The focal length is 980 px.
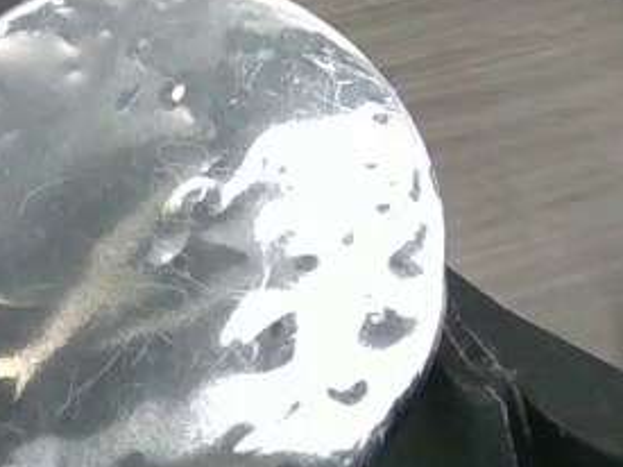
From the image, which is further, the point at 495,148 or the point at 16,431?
the point at 495,148

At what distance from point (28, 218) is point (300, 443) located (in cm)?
3.2

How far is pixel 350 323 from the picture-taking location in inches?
3.70

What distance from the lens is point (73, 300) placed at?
8.9cm

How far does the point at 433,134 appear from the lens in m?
0.37

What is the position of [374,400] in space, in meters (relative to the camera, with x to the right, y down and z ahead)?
(0.005, 0.014, 0.087)

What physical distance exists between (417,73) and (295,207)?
0.29 metres

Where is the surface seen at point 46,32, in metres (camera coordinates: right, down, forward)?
(-0.026, -0.020, 0.093)

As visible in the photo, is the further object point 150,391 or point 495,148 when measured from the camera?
point 495,148

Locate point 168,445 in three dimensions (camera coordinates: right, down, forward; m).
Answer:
(-0.013, 0.019, 0.089)

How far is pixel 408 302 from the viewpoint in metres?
0.10

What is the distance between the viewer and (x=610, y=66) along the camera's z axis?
0.39 metres

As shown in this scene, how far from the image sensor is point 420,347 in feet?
0.31

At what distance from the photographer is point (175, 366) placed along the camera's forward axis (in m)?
0.09

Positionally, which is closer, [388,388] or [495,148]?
[388,388]

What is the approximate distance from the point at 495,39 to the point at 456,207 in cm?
7.0

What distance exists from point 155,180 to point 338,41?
2.4 cm

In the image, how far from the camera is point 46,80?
9.2 centimetres

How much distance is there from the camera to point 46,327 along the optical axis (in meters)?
0.09

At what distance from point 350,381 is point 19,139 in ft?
0.13
